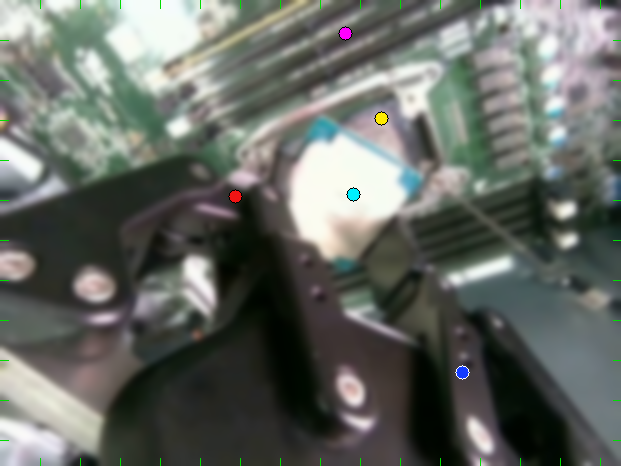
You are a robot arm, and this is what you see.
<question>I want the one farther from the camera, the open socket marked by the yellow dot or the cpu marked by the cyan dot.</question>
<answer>The open socket.</answer>
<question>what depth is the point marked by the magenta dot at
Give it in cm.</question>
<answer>16.0 cm.</answer>
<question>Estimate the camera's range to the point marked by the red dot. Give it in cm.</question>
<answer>11.7 cm.</answer>
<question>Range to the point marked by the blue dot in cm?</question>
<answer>8.3 cm.</answer>
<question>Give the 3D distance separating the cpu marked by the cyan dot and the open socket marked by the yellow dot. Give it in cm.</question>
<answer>5.1 cm.</answer>
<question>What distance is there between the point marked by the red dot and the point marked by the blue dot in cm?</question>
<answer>7.7 cm.</answer>
